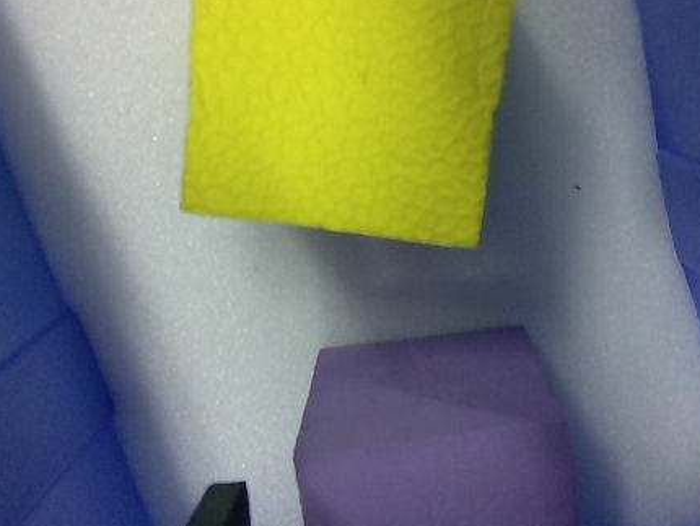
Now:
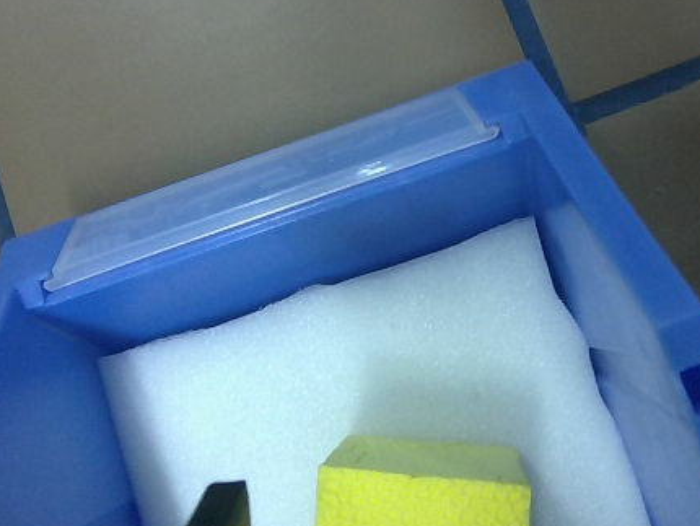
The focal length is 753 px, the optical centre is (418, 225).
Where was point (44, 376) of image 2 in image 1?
out of view
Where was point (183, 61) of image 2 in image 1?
out of view
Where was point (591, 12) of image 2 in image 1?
out of view
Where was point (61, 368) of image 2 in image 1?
out of view
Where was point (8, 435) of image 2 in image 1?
out of view
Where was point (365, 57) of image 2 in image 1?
out of view
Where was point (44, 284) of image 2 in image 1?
out of view
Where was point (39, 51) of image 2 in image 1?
out of view
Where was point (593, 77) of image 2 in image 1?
out of view
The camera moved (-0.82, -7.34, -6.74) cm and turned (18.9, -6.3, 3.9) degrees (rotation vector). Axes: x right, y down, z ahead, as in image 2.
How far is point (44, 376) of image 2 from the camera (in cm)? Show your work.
Match in image 1: out of view, so can't triangulate
Depth ≈ 23.3 cm
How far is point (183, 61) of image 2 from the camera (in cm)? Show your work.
Match in image 1: out of view, so can't triangulate
Depth ≈ 30.1 cm
